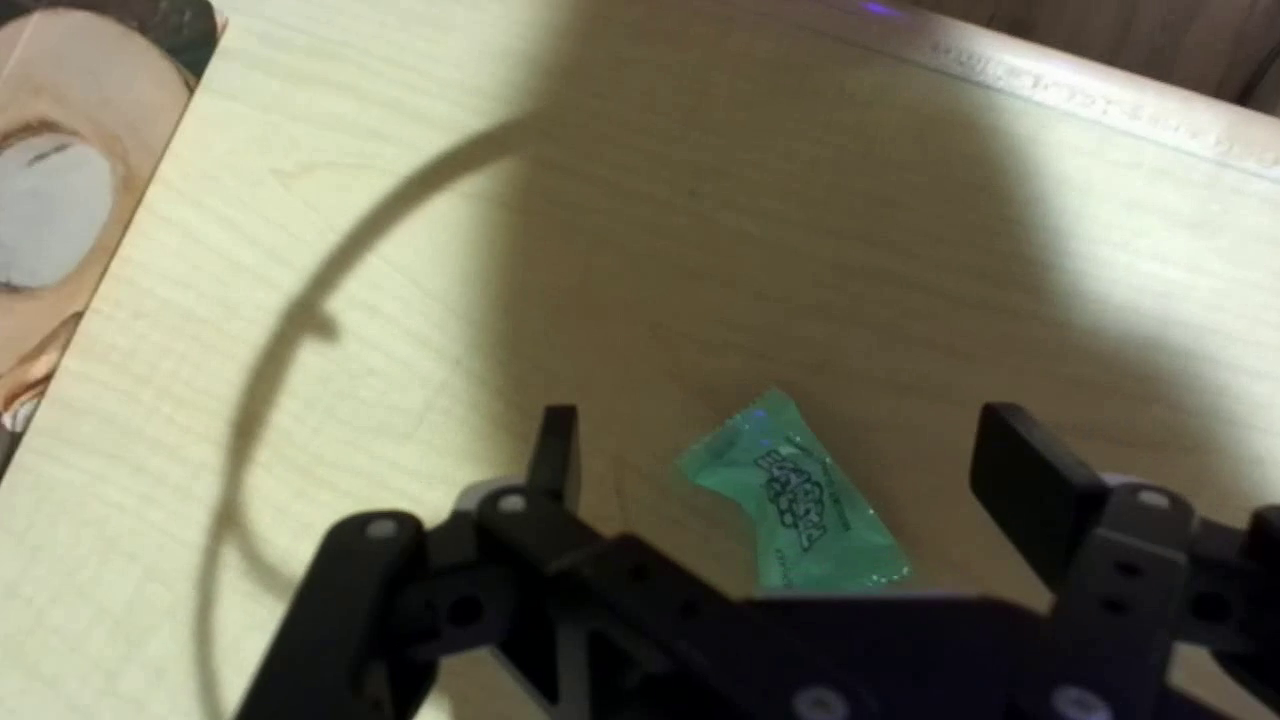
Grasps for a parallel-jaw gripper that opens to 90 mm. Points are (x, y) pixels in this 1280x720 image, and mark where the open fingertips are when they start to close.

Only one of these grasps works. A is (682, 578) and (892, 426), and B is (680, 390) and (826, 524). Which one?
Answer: A

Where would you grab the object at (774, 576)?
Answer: [[707, 573], [877, 449]]

